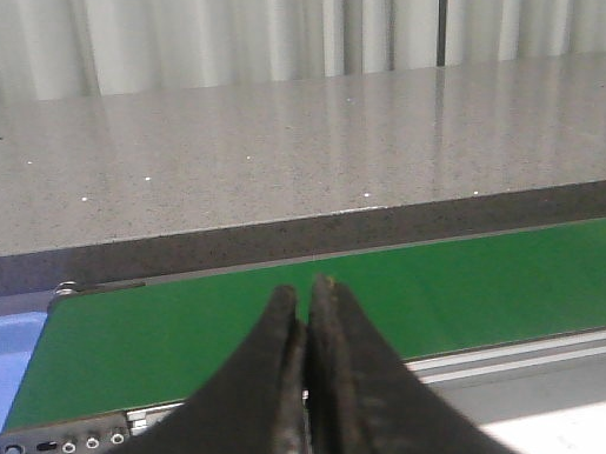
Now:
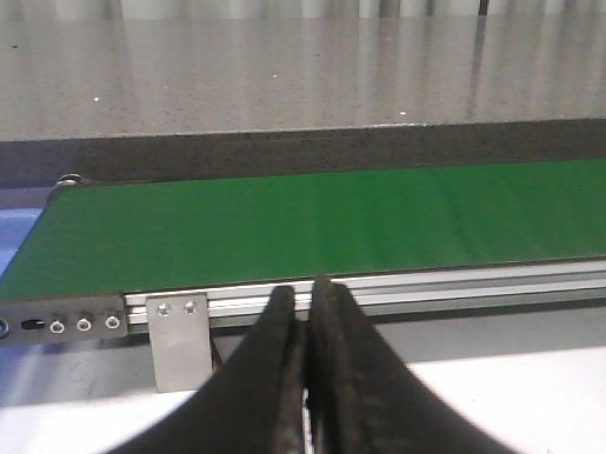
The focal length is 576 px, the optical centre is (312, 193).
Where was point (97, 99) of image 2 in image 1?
[84, 199]
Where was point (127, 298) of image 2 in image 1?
[129, 414]
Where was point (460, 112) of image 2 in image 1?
[419, 190]
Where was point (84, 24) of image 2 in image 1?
[63, 103]
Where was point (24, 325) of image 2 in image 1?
[39, 447]
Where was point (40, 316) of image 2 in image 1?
[53, 439]
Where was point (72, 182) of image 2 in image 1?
[69, 291]
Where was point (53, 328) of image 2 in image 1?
[65, 449]
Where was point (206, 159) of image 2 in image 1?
[190, 254]
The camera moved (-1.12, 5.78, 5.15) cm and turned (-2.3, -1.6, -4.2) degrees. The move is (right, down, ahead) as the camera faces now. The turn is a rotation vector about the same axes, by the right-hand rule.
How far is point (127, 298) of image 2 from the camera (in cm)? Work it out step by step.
Match in image 1: (129, 414)
Lens distortion: small
Corrected for the turn = (129, 414) rotated by (2.3, 1.6, 4.2) degrees = (134, 373)
Parallax in y = 373 - 298 = 75 px
Pixels from centre = 373 - 193 = 180 px
Depth = (focal length × move down - pixels from centre × move ahead) / parallax = (576 × 5.78 - 180 × 5.15) / 75 = (3329.28 - 927) / 75 = 2402.28 / 75 = 32.0 cm
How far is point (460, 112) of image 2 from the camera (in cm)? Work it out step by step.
Match in image 1: (419, 190)
Lens distortion: small
Corrected for the turn = (419, 190) rotated by (2.3, 1.6, 4.2) degrees = (437, 175)
Parallax in y = 175 - 112 = 63 px
Pixels from centre = 175 - 193 = -18 px
Depth = (focal length × move down - pixels from centre × move ahead) / parallax = (576 × 5.78 - (-18) × 5.15) / 63 = (3329.28 - (-92.7)) / 63 = 3421.98 / 63 = 54.3 cm
